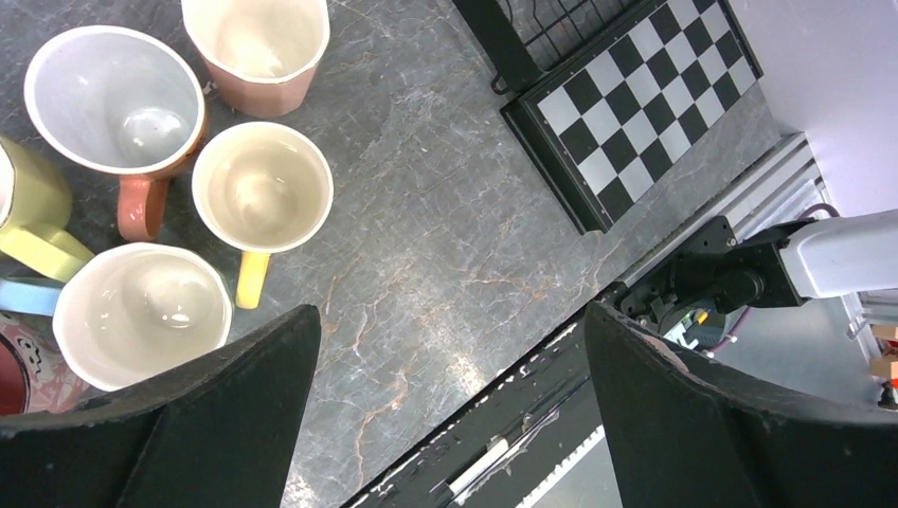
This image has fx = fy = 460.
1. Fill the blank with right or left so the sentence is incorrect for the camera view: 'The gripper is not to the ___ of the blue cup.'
Right
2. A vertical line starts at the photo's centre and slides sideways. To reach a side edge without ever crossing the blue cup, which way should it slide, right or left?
Right
